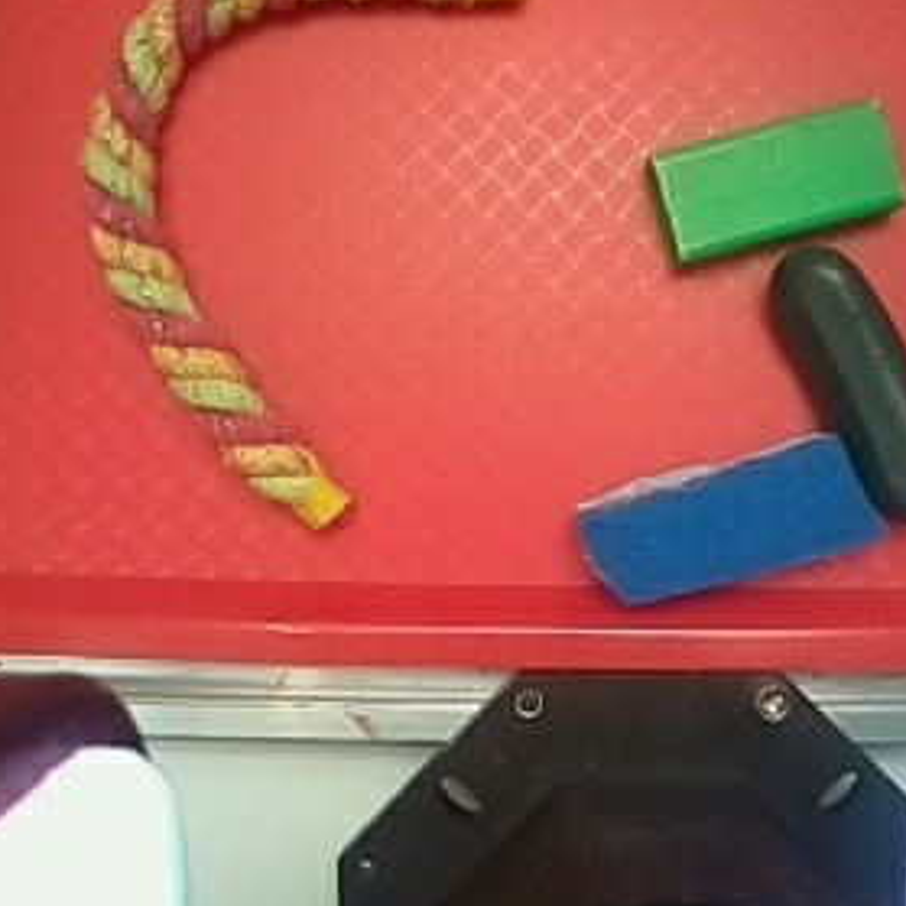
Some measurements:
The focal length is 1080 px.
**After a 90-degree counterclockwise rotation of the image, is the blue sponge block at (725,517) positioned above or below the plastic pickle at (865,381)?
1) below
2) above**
1)

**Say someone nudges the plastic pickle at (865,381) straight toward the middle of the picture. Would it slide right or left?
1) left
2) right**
1)

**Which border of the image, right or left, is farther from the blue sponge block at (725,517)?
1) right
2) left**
2)

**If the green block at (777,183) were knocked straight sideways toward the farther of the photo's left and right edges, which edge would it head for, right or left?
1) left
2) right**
1)

